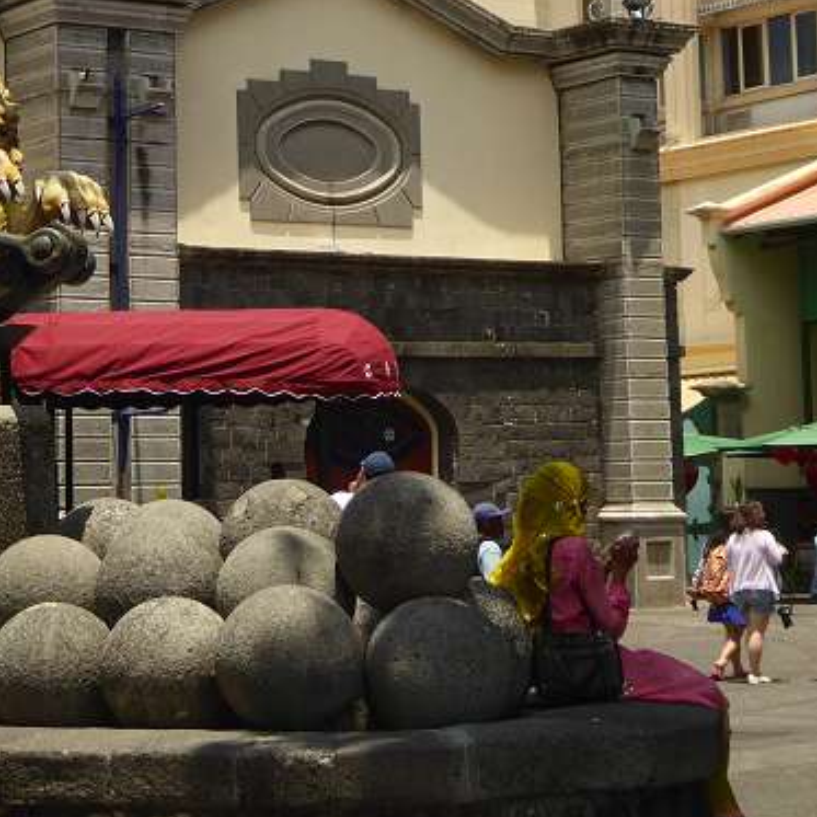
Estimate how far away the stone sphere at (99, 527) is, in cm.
952.3
